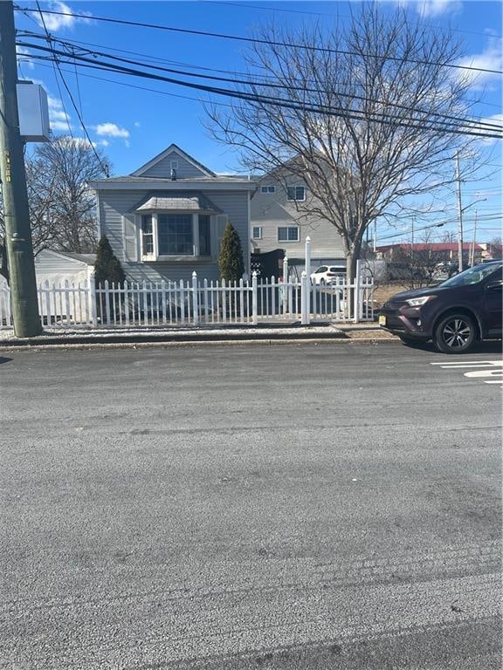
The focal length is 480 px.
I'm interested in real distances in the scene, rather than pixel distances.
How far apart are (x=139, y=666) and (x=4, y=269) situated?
1262cm

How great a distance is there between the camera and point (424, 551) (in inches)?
113

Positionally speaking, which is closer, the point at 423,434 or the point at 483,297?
the point at 423,434

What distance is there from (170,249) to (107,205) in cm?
285

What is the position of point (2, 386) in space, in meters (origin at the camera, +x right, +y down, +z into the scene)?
(-3.69, 0.77, 7.16)

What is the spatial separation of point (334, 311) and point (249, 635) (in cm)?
1299

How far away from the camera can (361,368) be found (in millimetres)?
8109

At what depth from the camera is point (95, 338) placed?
1104 centimetres

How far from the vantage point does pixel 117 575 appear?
8.75 feet

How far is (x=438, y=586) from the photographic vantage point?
2566mm

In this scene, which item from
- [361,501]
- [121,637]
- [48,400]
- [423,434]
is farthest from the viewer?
[48,400]

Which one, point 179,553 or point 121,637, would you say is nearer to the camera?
point 121,637

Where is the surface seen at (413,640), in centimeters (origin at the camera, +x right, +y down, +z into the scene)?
(74, 140, 221)

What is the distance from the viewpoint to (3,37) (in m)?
10.1

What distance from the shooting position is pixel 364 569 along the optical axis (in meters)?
2.72

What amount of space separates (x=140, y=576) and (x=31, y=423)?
10.8 feet

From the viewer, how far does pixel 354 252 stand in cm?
1352

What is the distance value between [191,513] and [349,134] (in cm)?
1165

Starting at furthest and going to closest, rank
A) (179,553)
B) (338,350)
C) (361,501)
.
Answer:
(338,350) → (361,501) → (179,553)

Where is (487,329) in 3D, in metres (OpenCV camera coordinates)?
(4.27, -0.10, 8.75)

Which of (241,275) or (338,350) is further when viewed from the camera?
(241,275)

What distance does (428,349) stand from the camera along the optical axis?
961 centimetres

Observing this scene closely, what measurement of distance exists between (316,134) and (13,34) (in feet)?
23.8
